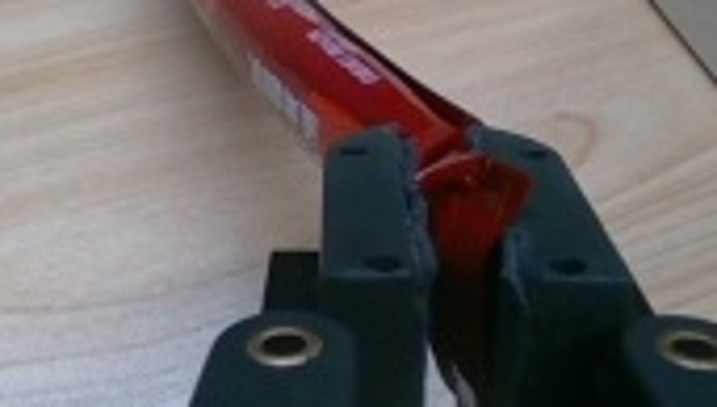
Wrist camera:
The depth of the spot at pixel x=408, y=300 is 80mm.
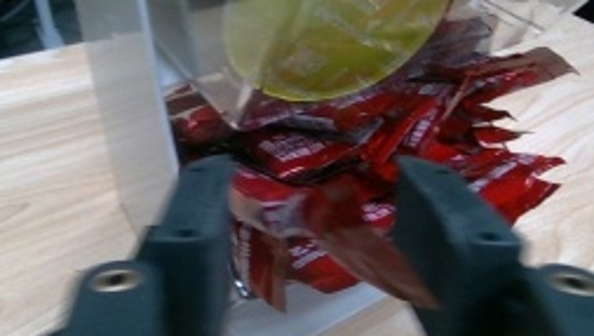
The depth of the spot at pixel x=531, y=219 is 300mm.
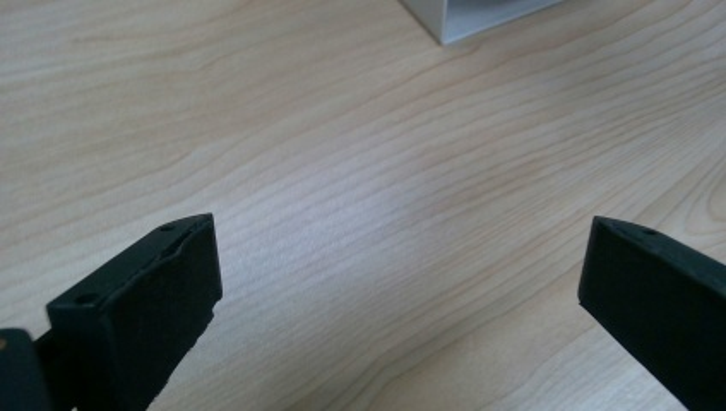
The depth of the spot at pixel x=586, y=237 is 152mm.
